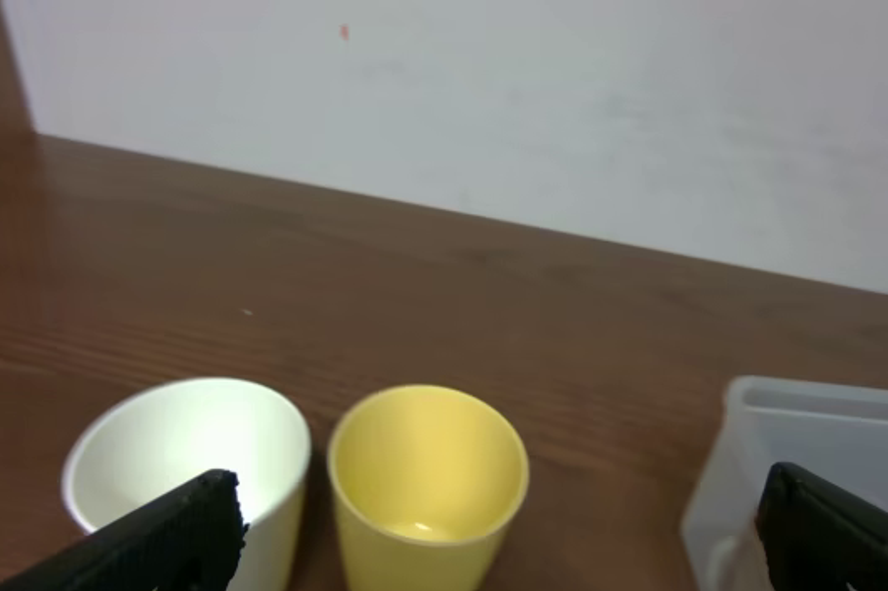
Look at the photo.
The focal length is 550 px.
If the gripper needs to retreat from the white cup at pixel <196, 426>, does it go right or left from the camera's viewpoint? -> Right.
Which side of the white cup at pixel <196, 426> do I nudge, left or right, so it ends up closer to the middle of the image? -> Left.
